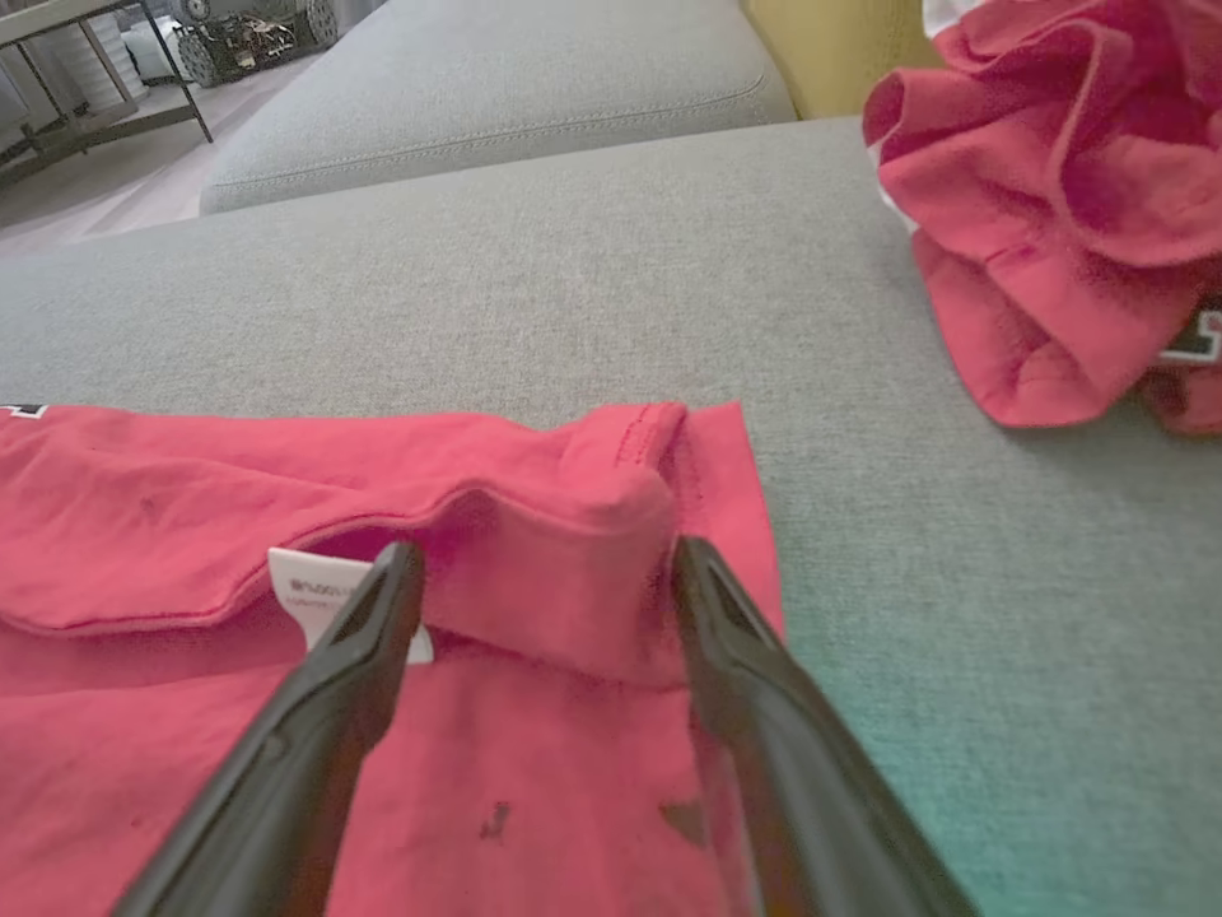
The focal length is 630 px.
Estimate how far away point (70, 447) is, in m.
0.186
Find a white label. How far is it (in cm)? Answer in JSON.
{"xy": [313, 581], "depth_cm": 11.7}
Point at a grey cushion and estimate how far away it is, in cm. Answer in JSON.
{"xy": [466, 84], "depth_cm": 55.0}
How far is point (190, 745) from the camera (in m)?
0.125
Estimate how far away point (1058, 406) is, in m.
0.137
